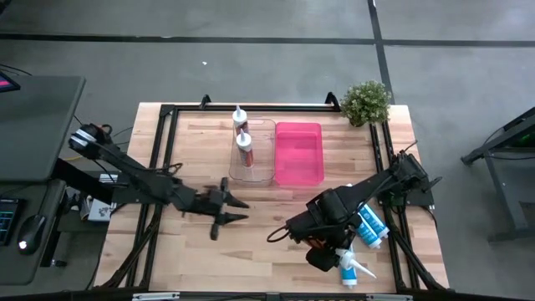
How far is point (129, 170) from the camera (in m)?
0.708
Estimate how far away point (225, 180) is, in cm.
79.5
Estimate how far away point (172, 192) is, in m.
0.682
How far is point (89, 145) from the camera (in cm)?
70.1
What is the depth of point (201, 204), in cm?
74.6
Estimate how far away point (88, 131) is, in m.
0.698
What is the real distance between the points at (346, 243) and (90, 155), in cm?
71.5
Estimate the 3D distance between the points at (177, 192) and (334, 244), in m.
0.421
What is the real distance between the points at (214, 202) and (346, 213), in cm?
33.9
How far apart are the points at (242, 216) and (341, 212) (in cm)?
31.4
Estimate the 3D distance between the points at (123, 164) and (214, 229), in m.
0.296
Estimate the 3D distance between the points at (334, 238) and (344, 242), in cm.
9.0
